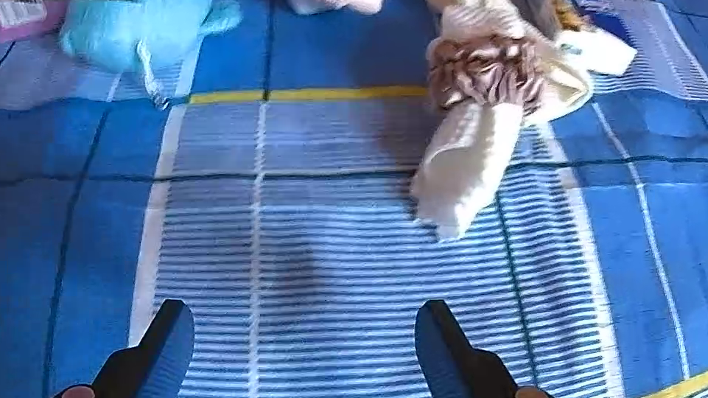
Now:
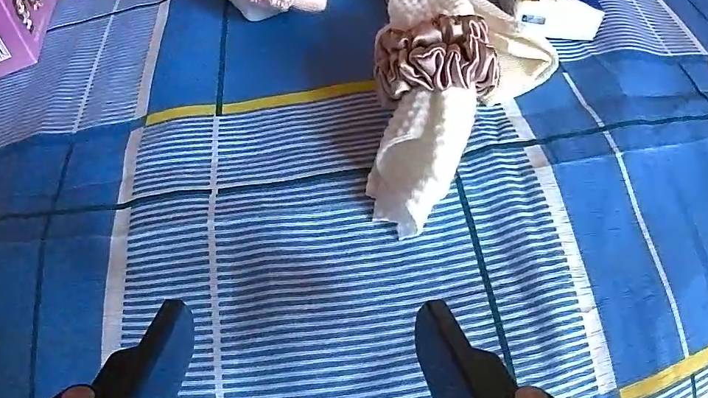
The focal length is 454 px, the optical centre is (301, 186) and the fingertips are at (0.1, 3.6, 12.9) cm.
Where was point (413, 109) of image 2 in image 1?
[465, 119]
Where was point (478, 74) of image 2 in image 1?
[527, 94]
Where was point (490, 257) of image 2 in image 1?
[521, 267]
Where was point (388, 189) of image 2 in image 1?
[435, 192]
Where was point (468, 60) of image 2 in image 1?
[522, 80]
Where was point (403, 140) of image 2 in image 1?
[453, 147]
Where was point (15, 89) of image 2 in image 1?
[47, 50]
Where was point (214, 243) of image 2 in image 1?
[257, 227]
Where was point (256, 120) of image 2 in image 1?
[303, 111]
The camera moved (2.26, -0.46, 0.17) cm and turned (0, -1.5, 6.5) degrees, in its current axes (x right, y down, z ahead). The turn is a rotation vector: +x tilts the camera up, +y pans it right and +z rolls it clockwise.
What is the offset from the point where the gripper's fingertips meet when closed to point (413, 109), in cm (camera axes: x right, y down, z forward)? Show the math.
Match in image 1: (465, 119)
Lens distortion: too large to triangulate
Depth ≈ 16.2 cm
Right of the camera = (x - centre x) * depth / focal length = (413 - 301) * 16.2 / 454 = 4.0 cm
Down from the camera = (y - centre y) * depth / focal length = (109 - 186) * 16.2 / 454 = -2.7 cm
From the fingertips = (right, down, depth) - fingertips = (4.0, -2.7, 16.2) - (0.1, 3.6, 12.9) = (3.9, -6.3, 3.3) cm
Would closing now pinch that exact spot? no
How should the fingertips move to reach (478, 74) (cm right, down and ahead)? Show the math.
Match in image 1: (527, 94)
Lens distortion: too large to triangulate
Depth ≈ 15.7 cm
Right of the camera ≈ 6.6 cm
Down from the camera ≈ -4.2 cm
From the fingertips = (right, down, depth) - fingertips = (6.6, -4.2, 15.7) - (0.1, 3.6, 12.9) = (6.5, -7.8, 2.8) cm
Would closing now pinch that exact spot? no
